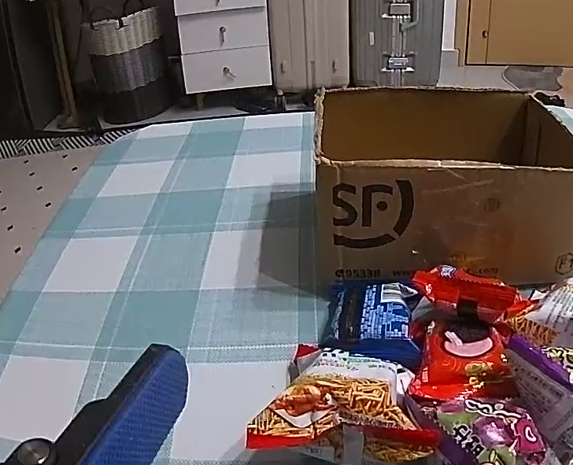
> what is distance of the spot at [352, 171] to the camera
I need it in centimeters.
29.4
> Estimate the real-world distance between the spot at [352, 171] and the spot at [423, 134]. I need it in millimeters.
167
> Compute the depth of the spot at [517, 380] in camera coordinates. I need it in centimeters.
21.9
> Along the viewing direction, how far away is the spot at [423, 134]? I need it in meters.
0.428
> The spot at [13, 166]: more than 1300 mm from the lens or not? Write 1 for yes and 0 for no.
1
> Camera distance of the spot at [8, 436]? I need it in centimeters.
27.1
